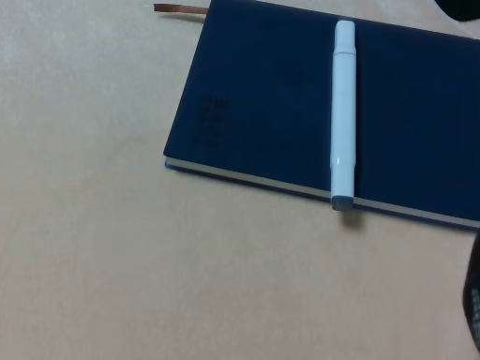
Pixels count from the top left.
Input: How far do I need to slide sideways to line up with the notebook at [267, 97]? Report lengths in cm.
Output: Around 4.0cm to the right.
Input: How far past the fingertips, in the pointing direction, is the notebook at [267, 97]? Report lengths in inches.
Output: 10.7in along the approach axis.
